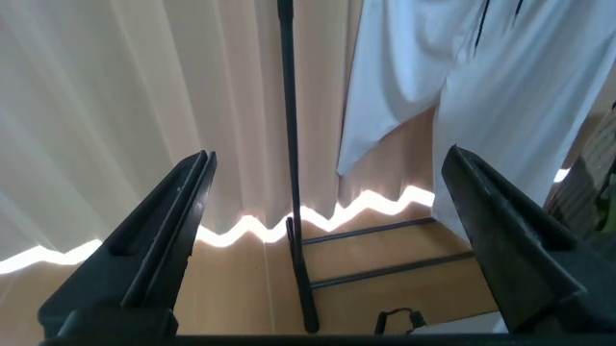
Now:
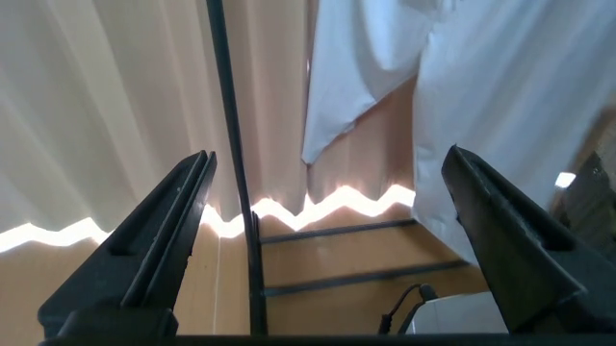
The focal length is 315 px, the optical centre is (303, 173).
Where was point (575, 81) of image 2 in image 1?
[560, 114]
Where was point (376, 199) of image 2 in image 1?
[396, 200]
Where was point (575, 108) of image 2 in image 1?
[561, 133]
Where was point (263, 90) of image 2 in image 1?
[303, 118]
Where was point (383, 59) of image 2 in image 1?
[408, 93]
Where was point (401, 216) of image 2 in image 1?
[420, 215]
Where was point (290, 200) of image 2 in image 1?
[322, 206]
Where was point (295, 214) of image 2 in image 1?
[328, 218]
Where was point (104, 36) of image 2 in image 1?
[178, 84]
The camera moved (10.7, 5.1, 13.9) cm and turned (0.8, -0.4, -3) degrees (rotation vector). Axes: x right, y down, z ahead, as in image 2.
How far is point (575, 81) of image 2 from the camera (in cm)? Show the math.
Match in image 1: (560, 114)
Lens distortion: small
With the camera's turn undone = (560, 114) rotated by (-0.8, 0.4, 3) degrees = (566, 132)
Parallax in y = 132 - 81 = 51 px
Pixels from centre = 132 - 173 = -41 px
Depth = (focal length · move down - pixels from centre · move ahead) / parallax = (315 · 5.1 - (-41) · 13.9) / 51 = (1606.5 - (-569.9)) / 51 = 2176.4 / 51 = 42.7 cm
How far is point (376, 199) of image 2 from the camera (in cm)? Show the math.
Match in image 1: (396, 200)
Lens distortion: small
With the camera's turn undone = (396, 200) rotated by (-0.8, 0.4, 3) degrees = (397, 209)
Parallax in x = 397 - 376 = 21 px
Pixels from centre = 397 - 303 = 94 px
Depth = (focal length · move right - pixels from centre · move ahead) / parallax = (315 · 10.7 - 94 · 13.9) / 21 = (3370.5 - 1306.6) / 21 = 2063.9 / 21 = 98.3 cm
